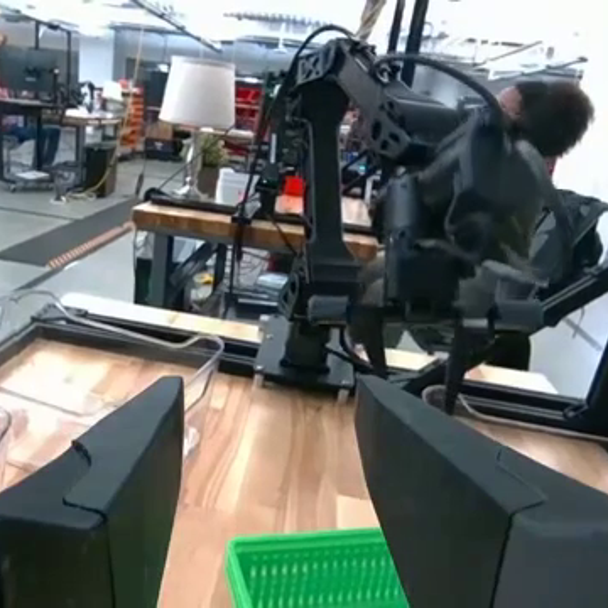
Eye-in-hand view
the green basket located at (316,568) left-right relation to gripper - Right.
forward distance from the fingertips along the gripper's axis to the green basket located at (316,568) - 0.178 meters.
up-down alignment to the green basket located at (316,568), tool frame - 0.224 meters down.
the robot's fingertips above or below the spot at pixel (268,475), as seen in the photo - Above.
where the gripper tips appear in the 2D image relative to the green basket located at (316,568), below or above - Above.
